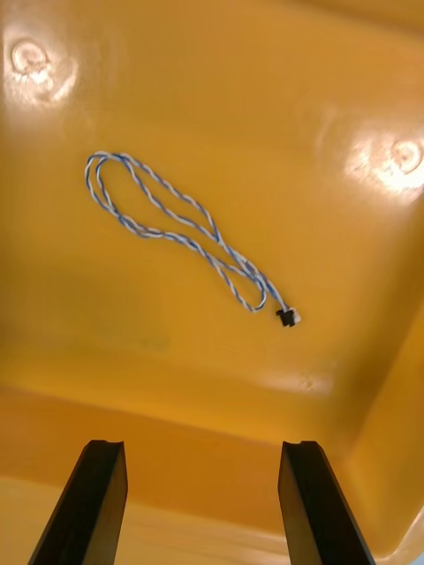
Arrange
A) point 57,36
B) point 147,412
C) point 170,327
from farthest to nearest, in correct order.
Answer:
point 147,412, point 170,327, point 57,36

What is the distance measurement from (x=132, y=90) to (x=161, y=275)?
4.11 inches

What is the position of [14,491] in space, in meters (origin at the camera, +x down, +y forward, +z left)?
(0.121, 0.199, 0.110)

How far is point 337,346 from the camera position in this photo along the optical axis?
0.230 meters

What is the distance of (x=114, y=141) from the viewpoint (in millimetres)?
193

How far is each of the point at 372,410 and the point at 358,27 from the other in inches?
9.18

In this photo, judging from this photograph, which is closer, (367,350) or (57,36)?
(57,36)

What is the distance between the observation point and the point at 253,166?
19.4cm

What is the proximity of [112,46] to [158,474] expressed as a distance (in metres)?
0.247

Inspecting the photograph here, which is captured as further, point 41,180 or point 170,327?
point 170,327

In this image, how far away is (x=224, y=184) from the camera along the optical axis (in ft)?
0.649

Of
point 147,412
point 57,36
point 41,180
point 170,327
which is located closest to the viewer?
point 57,36

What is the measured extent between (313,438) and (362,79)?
0.235 m

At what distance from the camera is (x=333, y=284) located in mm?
216

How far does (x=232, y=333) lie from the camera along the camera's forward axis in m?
0.230

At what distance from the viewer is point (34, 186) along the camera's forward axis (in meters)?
0.203

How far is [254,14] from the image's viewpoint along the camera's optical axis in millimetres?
170

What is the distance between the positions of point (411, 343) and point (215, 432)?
14.9cm

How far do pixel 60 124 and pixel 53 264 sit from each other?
83mm

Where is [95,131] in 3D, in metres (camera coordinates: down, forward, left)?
(-0.084, 0.191, 0.060)

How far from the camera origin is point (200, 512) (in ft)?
0.666

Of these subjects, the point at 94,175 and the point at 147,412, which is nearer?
the point at 94,175

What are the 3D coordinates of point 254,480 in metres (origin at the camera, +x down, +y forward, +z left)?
(0.133, 0.231, -0.034)
